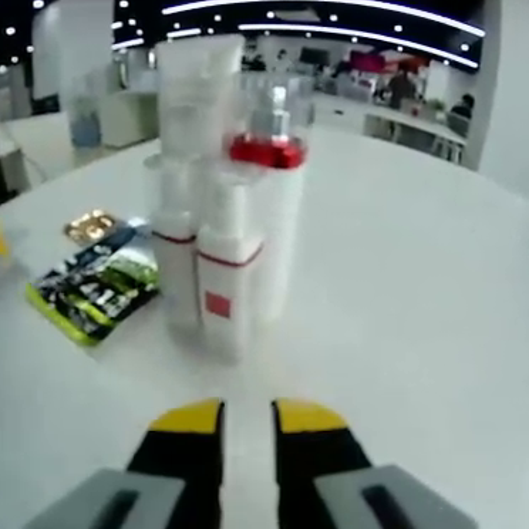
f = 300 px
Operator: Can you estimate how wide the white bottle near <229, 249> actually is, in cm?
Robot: 2.9 cm
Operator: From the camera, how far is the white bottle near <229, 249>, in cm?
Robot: 13.7 cm
